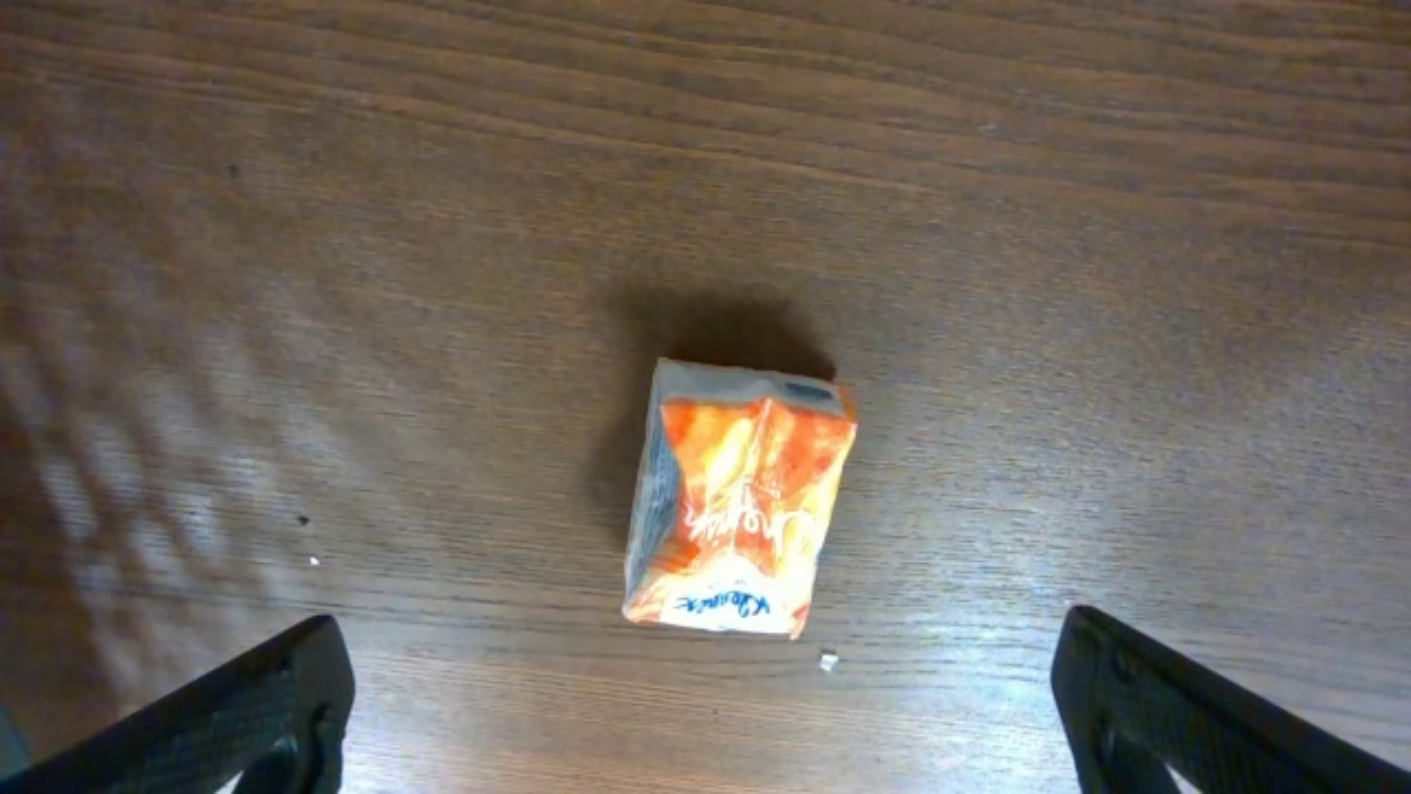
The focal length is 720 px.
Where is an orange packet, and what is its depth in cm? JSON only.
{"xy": [752, 431], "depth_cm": 17.5}
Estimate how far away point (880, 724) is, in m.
0.256
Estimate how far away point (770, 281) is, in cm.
18.7
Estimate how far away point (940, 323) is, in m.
0.191
